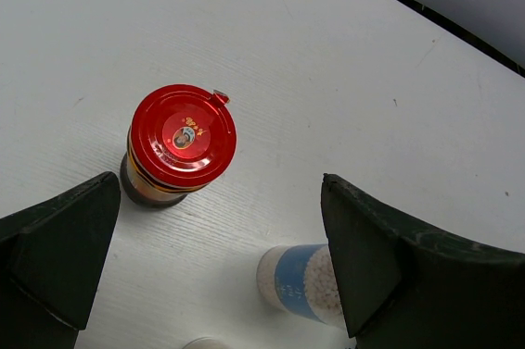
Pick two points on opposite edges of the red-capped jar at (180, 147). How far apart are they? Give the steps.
Real size ≈ 6.3 cm
Edges: (128, 135), (230, 160)
Size in pixels = √((230 − 128)² + (160 − 135)²) = 105 px
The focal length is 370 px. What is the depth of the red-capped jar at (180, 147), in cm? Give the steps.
Depth = focal length × real size ÷ size in pixels = 370 × 6.3 ÷ 105 = 22.2 cm
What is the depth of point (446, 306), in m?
0.062
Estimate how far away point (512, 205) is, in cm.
49.1
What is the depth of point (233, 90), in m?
0.398
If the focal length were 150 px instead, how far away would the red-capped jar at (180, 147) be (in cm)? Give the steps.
Depth = focal length × real size ÷ size in pixels = 150 × 6.3 ÷ 105 = 9.0 cm
